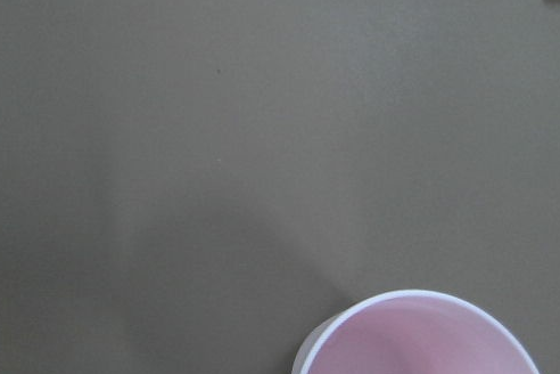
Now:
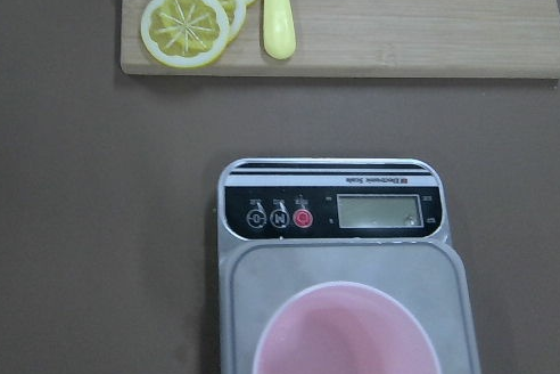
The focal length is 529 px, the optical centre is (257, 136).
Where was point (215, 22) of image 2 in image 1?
out of view
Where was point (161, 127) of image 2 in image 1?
out of view
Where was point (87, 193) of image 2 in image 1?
[549, 125]
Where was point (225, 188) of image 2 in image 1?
out of view
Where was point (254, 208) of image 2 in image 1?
out of view
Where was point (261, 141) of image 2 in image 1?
out of view
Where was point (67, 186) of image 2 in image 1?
[527, 117]
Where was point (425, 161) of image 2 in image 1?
out of view
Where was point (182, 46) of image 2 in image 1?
out of view
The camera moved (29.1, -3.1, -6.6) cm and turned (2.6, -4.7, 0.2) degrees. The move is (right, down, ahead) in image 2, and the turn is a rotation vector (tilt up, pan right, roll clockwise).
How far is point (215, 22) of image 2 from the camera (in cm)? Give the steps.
Match in image 1: out of view, so can't triangulate
Depth by eye ~ 35.8 cm
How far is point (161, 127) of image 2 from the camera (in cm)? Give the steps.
Match in image 1: out of view, so can't triangulate
Depth by eye ~ 35.9 cm
